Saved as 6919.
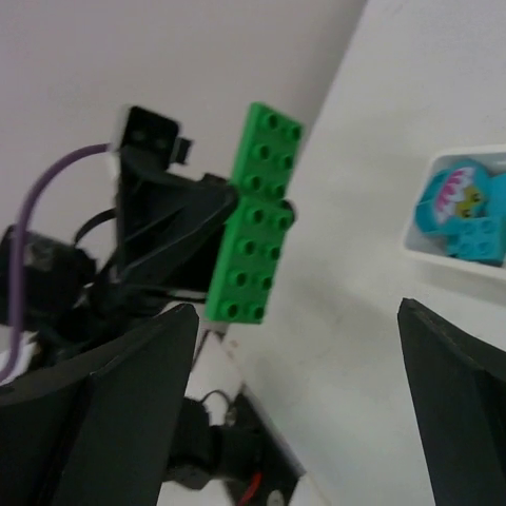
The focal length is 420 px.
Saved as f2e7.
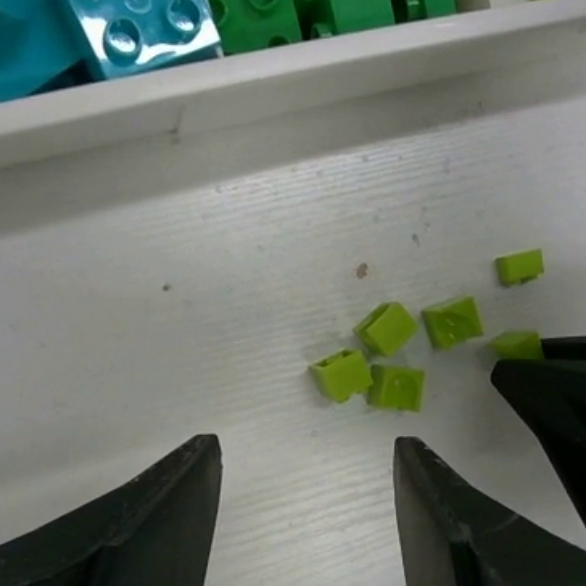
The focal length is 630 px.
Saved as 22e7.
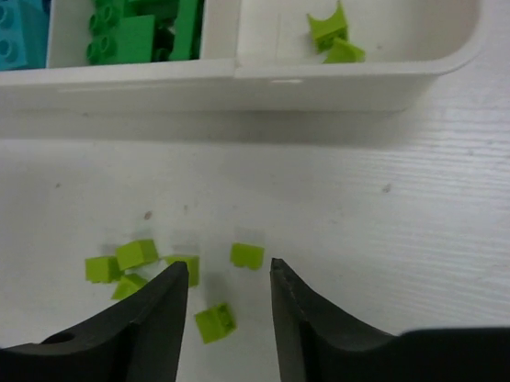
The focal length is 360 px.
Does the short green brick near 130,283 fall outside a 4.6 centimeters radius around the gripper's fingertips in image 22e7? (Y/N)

Y

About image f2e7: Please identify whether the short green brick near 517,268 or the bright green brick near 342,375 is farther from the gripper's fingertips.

short green brick

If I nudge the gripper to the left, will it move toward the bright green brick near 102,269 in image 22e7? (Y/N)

Y

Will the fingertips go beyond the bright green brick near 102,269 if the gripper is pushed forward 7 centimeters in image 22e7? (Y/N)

Y

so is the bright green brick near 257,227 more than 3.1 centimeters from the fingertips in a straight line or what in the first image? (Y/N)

Y

